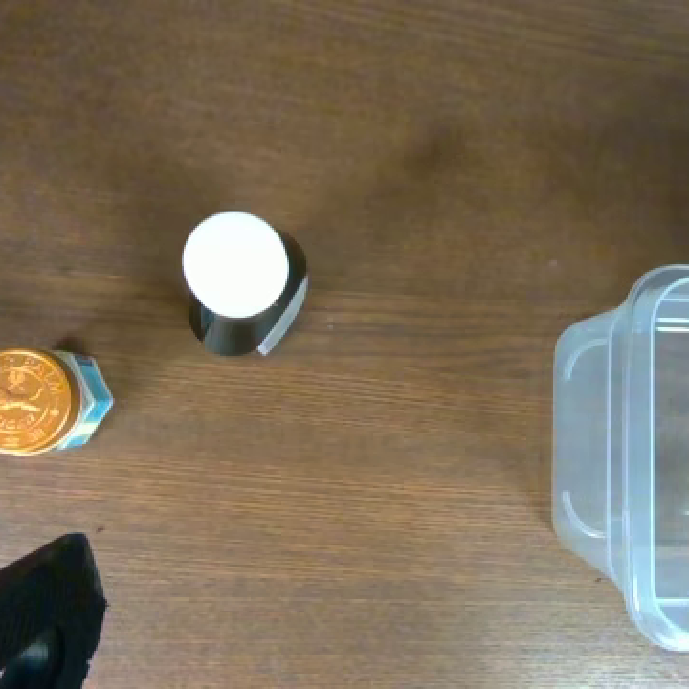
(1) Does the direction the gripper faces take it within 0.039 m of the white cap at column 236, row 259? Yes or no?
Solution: No.
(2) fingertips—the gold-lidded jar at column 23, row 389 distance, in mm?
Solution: 190 mm.
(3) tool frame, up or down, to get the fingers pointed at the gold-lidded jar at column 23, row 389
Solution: Down.
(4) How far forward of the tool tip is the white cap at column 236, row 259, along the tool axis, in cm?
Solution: 10.4 cm.
